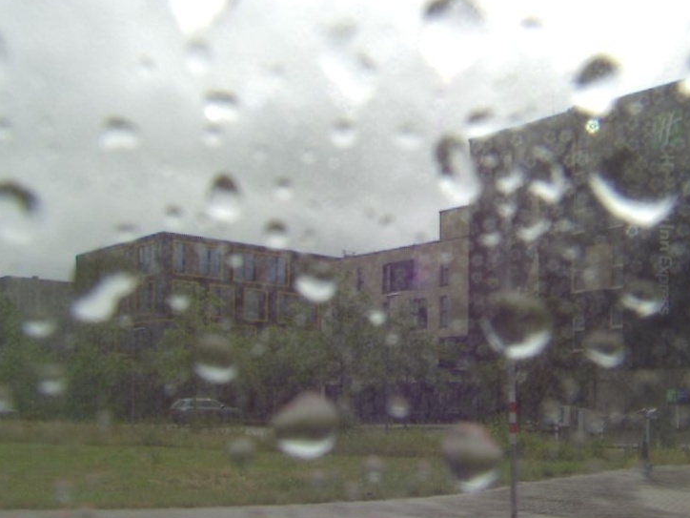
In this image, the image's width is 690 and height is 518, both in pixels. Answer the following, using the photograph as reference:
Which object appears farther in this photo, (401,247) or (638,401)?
(401,247)

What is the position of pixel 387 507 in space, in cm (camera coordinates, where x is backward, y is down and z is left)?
(-1262, 329, -58)

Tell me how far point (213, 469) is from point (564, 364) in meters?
33.6

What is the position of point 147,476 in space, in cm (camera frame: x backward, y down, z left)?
(-1716, 387, 366)

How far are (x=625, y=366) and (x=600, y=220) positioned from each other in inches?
293

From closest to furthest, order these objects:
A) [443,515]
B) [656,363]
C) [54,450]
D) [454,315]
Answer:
[443,515]
[54,450]
[656,363]
[454,315]

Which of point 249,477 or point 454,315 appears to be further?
point 454,315

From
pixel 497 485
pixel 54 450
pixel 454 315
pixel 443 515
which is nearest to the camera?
pixel 443 515

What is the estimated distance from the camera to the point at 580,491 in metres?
14.9

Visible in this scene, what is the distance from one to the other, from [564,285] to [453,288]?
793 inches

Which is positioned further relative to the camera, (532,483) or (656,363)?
(656,363)

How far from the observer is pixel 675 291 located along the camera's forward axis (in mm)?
44469

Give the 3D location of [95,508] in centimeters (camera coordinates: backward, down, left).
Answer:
(-1156, 301, 313)

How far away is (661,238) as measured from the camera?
45273 mm

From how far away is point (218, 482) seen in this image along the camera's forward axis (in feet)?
50.5

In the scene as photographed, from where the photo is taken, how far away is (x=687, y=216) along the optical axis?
44.5m

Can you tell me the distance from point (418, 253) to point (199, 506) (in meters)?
61.4

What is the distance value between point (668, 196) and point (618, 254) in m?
5.19

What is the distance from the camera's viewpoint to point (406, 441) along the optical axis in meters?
24.7

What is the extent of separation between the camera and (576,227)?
163ft

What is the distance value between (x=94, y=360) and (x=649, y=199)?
27.8 m

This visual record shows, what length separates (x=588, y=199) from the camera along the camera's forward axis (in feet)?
161

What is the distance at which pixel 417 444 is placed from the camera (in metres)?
24.7
